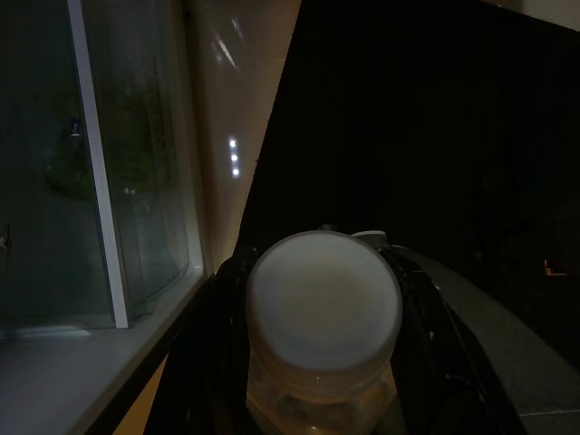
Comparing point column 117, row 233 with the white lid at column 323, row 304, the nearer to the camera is the white lid at column 323, row 304.
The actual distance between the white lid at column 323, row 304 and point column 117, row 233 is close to 0.337 m.
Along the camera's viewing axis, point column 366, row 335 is 0.077 m out.
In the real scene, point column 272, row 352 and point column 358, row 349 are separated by 0.018 m, point to point.
